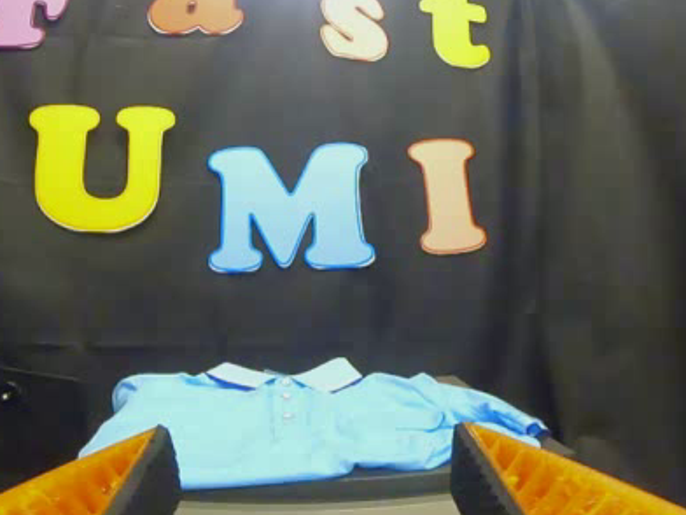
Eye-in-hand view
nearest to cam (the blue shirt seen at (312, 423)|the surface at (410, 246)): The blue shirt seen at (312, 423).
